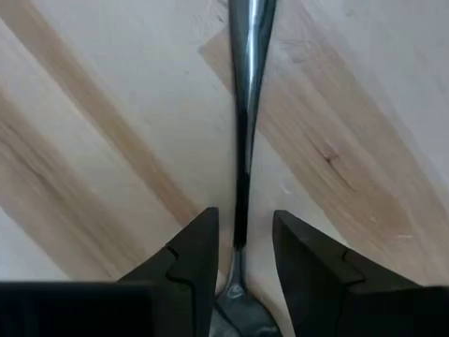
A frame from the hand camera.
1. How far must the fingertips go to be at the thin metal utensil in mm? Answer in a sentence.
The separation between the fingertips and the thin metal utensil measures 33 mm.
